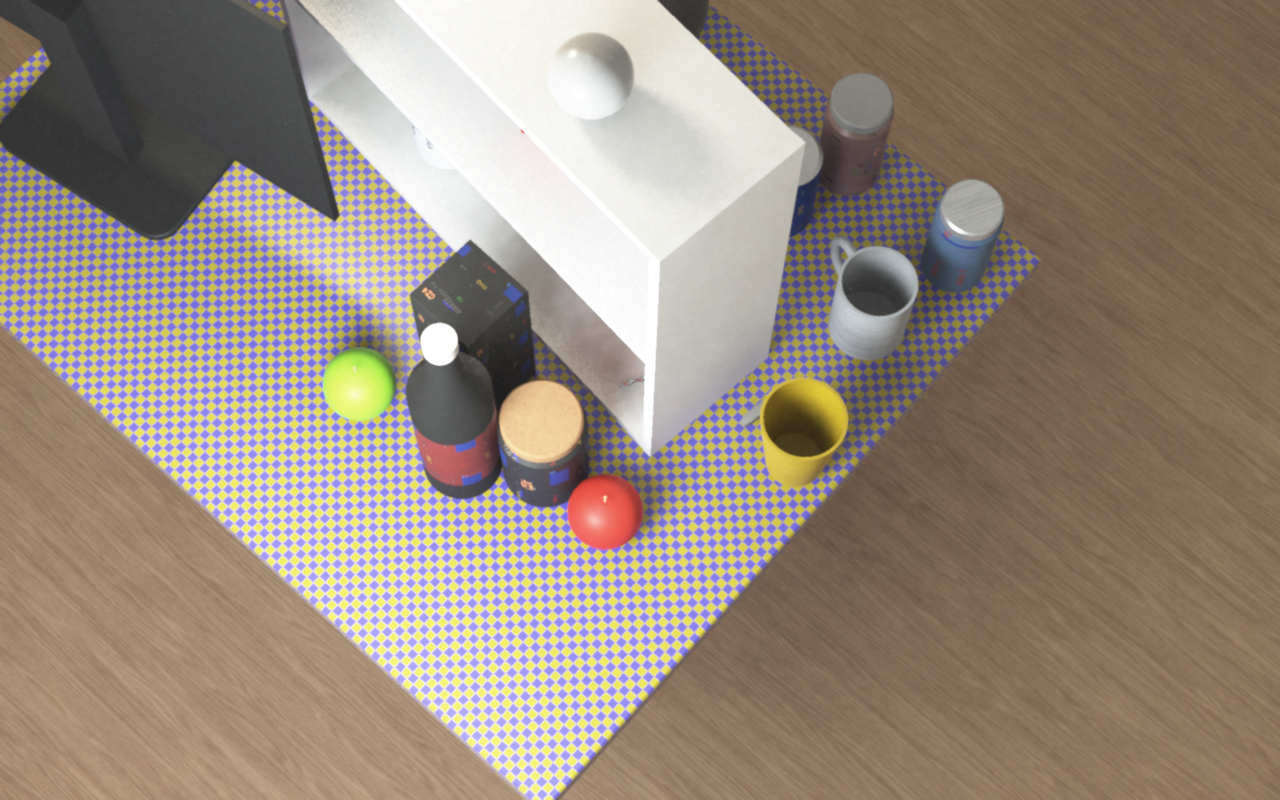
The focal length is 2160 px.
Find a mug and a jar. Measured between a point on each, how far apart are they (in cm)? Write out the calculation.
Mug: pixel (873, 294), depth ~ 212.2 cm
Jar: pixel (962, 235), depth ~ 200.9 cm
Offset across the image ~ 8.6 cm
Depth offset = 212.2 - 200.9 = 11.3 cm
Total distance = sqrt(offset across the image**2 + depth offset**2) = sqrt(8.6**2 + 11.3**2) = 14.2 cm
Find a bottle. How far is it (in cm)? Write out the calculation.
Location: (454, 417)
Opposite edges: (411, 417), (494, 404)
Size in pixels = sqrt((494 - 411)**2 + (417 - 404)**2) = 84 px
Physical size ~ 7.3 cm
Distance = focal length * physical size / size in pixels = 2160 * 7.3 / 84 = 187.7 cm
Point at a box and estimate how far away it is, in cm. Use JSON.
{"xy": [481, 315], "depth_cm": 189.9}
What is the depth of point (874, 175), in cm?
213.7
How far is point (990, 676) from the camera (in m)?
2.755
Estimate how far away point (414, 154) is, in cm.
216.4
